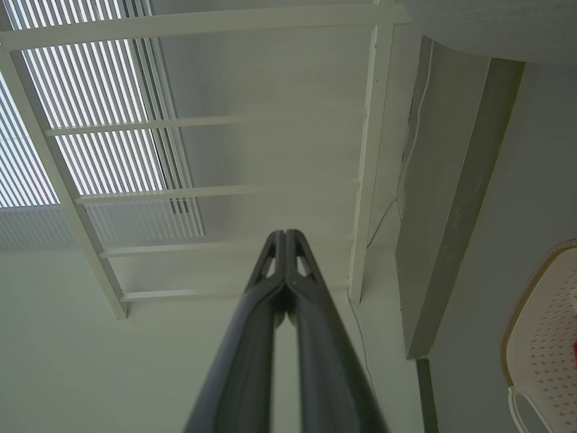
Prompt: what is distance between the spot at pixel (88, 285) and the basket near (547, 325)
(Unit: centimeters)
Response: Approximately 132.0 centimeters.

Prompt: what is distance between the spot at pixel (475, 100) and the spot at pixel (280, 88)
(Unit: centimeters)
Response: Approximately 54.2 centimeters.

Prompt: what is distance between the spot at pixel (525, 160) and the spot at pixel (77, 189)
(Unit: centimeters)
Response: Approximately 114.4 centimeters.

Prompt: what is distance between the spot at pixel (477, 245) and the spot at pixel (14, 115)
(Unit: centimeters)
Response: Approximately 144.9 centimeters.

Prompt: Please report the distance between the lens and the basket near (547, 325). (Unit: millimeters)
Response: Looks like 453 millimeters.

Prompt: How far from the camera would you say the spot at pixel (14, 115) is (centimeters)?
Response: It's 90.9 centimeters away.

